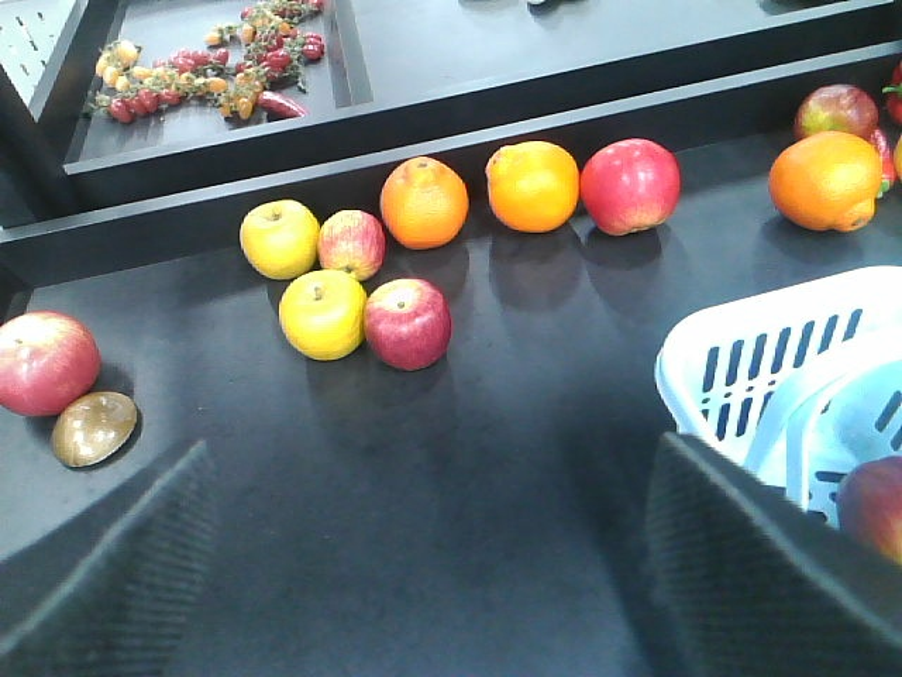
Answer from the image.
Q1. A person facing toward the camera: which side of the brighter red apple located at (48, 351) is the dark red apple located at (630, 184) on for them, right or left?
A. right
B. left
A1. B.

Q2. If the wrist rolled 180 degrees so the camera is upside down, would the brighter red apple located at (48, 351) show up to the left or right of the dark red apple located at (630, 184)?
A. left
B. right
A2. B.

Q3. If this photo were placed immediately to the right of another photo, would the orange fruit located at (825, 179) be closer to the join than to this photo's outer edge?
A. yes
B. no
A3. B.

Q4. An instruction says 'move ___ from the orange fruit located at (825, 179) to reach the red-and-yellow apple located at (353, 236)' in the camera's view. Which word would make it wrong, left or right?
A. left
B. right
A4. B.

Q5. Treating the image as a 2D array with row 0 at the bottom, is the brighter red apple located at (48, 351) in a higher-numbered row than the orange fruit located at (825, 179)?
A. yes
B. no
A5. B.

